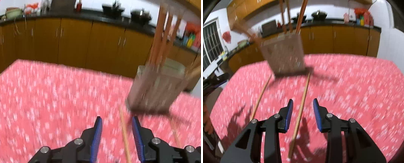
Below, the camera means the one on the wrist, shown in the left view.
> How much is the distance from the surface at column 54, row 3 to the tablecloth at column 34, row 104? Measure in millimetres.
1803 millimetres
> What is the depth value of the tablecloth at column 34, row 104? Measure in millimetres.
246 millimetres
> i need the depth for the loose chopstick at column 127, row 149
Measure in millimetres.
195 millimetres
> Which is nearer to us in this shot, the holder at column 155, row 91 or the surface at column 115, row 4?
the holder at column 155, row 91
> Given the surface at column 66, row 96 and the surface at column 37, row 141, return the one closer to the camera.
the surface at column 37, row 141
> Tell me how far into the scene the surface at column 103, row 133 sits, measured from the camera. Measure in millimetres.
220 millimetres
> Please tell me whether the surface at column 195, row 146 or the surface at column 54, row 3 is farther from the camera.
the surface at column 54, row 3
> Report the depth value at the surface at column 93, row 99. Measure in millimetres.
299 millimetres
